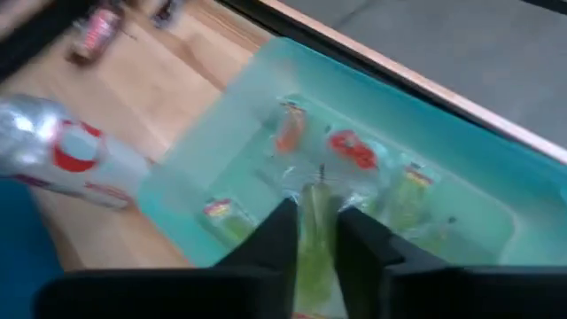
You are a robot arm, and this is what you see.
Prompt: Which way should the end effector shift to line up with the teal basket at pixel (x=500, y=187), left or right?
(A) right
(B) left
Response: A

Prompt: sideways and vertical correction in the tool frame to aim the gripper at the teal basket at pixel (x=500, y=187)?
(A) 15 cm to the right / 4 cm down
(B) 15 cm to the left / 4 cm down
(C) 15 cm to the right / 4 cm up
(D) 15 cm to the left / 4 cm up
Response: A

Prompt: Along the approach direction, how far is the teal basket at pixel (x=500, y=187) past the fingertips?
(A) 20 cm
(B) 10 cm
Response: B

